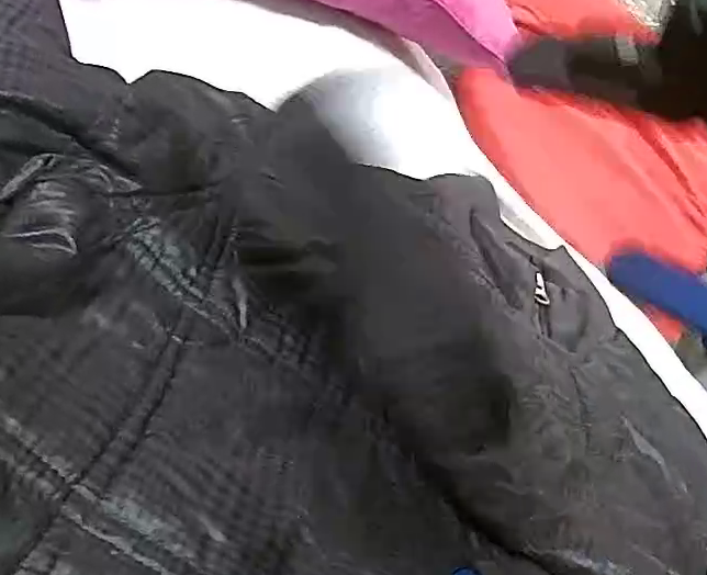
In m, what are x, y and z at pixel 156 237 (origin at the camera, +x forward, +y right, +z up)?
(0.216, -0.064, 0.017)

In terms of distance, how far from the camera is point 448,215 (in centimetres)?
40.8

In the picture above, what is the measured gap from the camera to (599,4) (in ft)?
2.517

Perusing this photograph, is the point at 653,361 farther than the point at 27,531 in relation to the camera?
Yes

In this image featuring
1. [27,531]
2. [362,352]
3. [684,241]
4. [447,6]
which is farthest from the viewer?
[684,241]

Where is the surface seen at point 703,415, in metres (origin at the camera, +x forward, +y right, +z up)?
(0.595, 0.353, -0.108)

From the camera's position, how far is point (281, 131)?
33.6 centimetres

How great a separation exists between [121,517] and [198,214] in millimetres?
129

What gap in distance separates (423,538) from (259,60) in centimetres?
31.1

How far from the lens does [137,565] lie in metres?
0.132

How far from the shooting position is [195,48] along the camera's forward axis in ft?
1.295

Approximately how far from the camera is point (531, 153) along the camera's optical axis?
2.246 ft

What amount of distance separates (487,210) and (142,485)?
355 millimetres

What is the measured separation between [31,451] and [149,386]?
0.142 feet

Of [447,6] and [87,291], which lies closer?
[87,291]

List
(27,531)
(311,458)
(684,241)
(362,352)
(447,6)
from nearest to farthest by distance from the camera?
1. (27,531)
2. (311,458)
3. (362,352)
4. (447,6)
5. (684,241)

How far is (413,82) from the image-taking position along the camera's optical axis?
1.575 ft

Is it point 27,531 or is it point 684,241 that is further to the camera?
point 684,241

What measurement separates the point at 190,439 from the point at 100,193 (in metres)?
0.082

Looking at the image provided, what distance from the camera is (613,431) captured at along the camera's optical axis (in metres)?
0.357

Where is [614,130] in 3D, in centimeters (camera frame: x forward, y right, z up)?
(72.3, 30.7, 18.1)

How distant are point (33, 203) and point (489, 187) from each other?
37.6 centimetres

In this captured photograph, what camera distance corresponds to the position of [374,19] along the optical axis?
42.8cm
